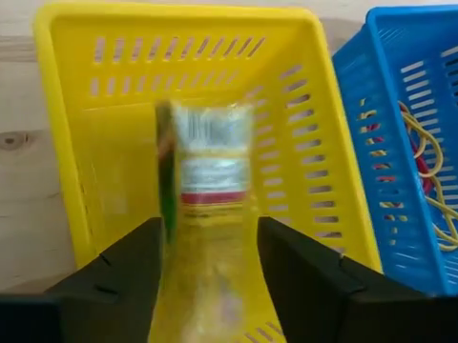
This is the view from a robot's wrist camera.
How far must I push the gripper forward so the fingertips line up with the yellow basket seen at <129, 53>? 2.3 cm
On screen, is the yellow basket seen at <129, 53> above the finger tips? yes
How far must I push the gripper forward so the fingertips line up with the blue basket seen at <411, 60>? 13.6 cm
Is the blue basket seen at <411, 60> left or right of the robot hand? right
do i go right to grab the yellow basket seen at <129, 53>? no
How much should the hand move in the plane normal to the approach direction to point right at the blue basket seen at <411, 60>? right 15.1 cm, then up 5.8 cm
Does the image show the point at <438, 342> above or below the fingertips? below
